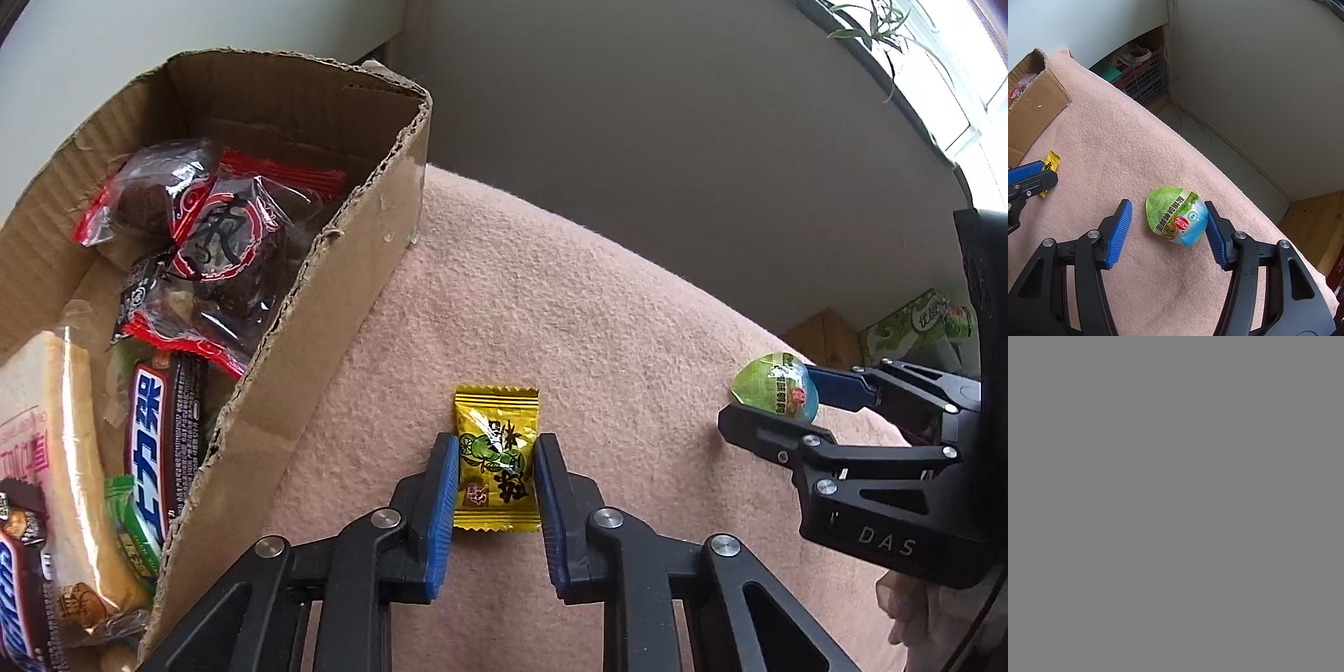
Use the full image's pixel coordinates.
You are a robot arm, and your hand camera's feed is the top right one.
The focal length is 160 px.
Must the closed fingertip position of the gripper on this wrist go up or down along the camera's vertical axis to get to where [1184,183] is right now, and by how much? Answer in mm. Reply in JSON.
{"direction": "up", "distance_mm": 21}

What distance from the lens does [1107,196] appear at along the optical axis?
0.416ft

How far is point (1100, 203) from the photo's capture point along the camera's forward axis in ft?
0.410

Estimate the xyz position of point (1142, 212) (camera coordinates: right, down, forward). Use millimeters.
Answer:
(-27, 36, 123)

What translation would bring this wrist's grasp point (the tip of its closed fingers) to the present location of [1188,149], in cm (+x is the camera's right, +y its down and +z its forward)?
(1.9, -5.0, 1.3)

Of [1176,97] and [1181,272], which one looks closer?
[1181,272]

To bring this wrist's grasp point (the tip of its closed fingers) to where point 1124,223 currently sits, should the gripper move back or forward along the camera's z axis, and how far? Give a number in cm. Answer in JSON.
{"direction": "back", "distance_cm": 3.5}

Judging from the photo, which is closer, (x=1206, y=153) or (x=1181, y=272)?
(x=1181, y=272)

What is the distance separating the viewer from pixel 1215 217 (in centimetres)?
9.5

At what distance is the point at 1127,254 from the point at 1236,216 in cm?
9.5

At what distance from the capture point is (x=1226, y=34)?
1.093 feet

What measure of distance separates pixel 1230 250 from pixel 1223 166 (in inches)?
32.46

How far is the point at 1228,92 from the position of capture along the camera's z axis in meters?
0.562

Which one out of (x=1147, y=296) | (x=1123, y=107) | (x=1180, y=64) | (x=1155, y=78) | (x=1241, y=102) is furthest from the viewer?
(x=1155, y=78)

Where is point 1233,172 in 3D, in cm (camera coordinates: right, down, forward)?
(32.3, 2.8, 84.7)

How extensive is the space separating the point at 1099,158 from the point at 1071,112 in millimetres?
79

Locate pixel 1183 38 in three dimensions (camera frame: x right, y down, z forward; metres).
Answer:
(0.038, -0.487, 0.456)

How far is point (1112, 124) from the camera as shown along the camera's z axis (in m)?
0.144

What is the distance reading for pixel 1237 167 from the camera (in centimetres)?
85.3

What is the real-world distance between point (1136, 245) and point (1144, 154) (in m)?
0.078

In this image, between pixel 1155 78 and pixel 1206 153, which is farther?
pixel 1206 153

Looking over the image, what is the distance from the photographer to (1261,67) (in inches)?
14.08

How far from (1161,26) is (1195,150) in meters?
0.601

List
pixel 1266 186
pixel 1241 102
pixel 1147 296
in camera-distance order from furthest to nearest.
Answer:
1. pixel 1266 186
2. pixel 1241 102
3. pixel 1147 296

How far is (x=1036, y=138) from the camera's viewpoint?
0.467ft

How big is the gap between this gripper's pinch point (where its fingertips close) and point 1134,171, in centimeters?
4.1

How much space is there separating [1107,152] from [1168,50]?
65.6 cm
